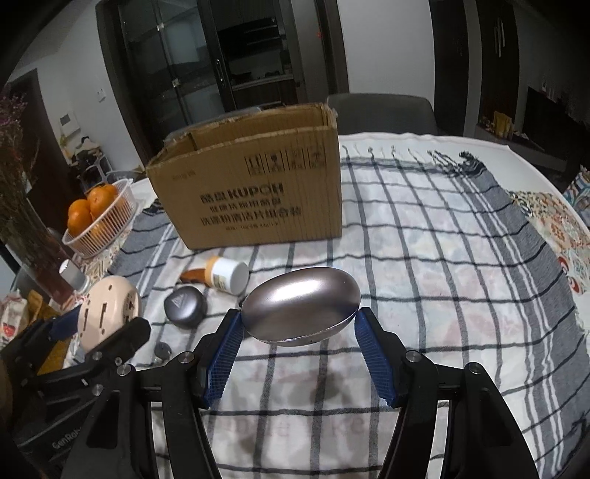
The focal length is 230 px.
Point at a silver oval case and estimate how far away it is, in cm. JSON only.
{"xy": [302, 306], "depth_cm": 9.9}
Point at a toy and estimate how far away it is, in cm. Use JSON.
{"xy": [107, 313], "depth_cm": 10.0}
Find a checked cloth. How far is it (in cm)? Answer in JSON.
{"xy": [424, 257], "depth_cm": 25.6}
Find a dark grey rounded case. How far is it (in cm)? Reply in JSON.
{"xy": [184, 306], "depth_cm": 23.3}
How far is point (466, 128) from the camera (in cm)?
188.6
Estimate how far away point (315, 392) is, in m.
0.178
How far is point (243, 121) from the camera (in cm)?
30.2
